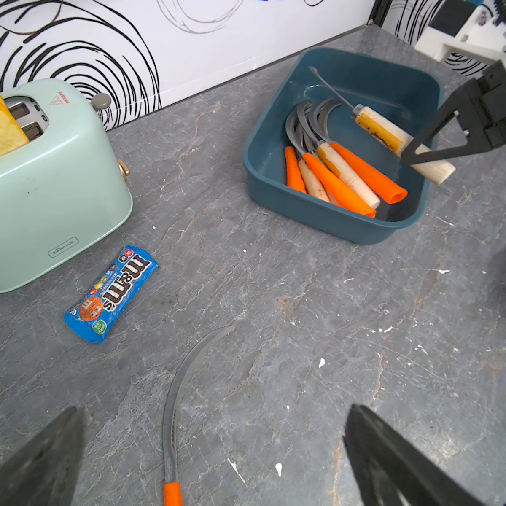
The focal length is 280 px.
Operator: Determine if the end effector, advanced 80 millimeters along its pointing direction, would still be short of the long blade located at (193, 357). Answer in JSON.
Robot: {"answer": true}
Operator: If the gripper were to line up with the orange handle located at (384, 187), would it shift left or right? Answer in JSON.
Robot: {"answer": "right"}
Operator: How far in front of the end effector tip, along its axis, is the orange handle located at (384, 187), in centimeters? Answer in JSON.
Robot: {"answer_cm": 32.5}
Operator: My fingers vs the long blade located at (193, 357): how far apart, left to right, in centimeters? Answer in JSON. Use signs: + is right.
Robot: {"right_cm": -2.6}
